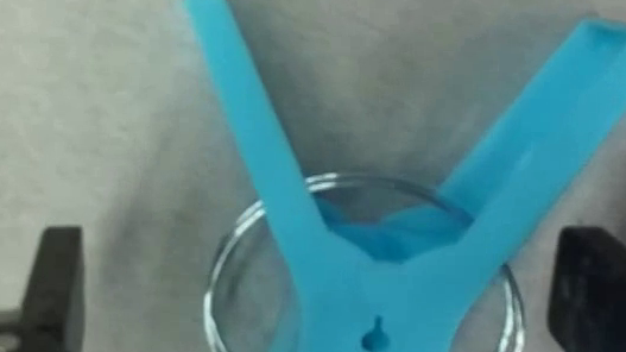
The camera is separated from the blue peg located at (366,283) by 156 mm.
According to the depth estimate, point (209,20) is 156 mm from the camera.
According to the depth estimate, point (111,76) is 167 mm from the camera.
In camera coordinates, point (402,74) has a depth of 172 mm.
